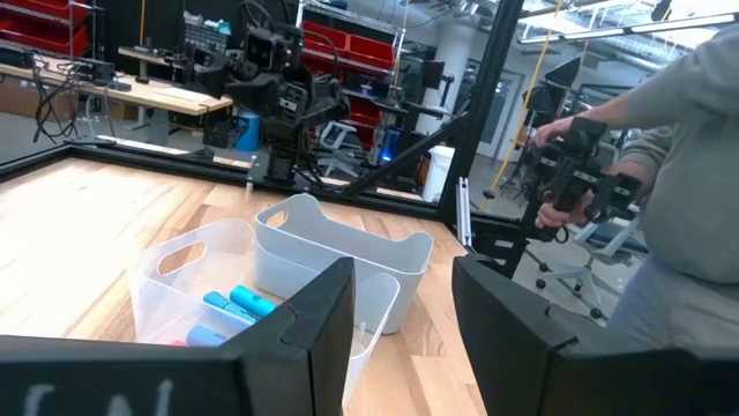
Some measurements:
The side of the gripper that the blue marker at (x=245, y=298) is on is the left.
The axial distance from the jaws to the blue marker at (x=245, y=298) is 7.6 in.
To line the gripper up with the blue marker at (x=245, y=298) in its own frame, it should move 4.9 in left and 5.3 in down.
